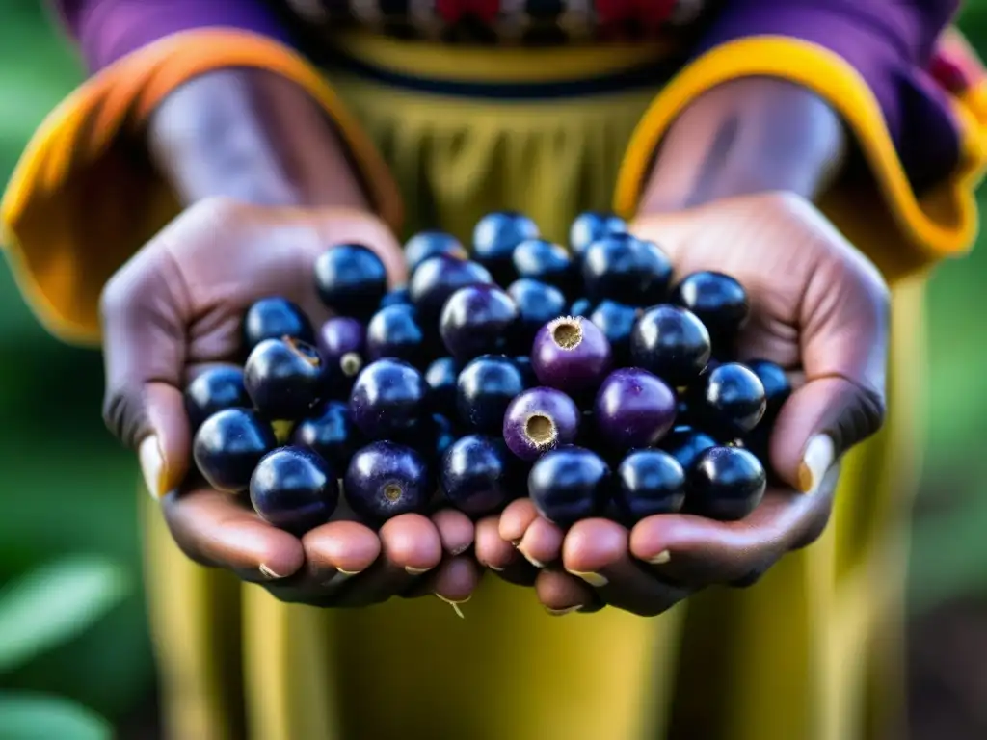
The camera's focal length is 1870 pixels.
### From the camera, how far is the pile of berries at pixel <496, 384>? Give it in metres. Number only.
0.463

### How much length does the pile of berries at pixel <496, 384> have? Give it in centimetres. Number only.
15.0

